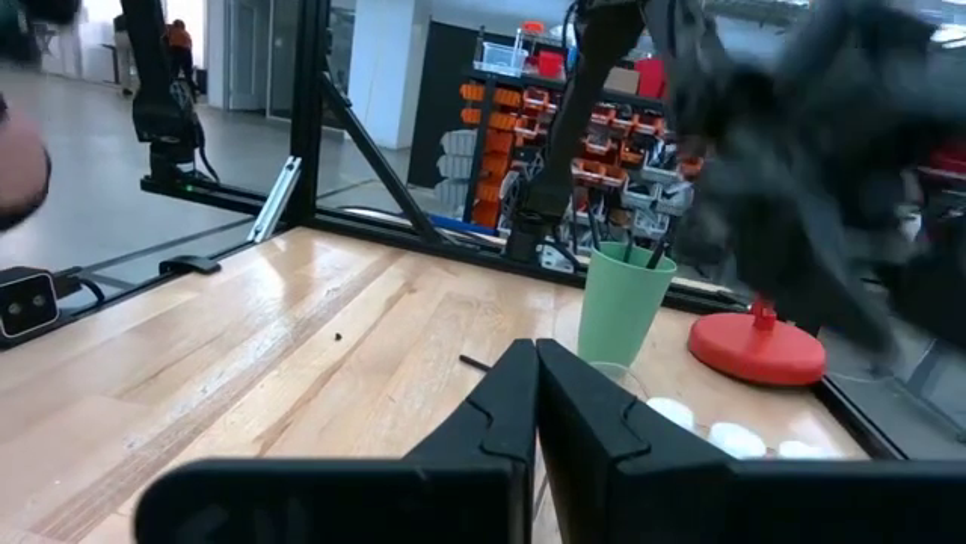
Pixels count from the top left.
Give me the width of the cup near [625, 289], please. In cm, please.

7.1

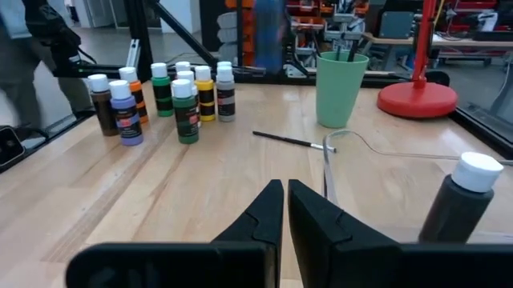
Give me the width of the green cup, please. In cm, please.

6.9

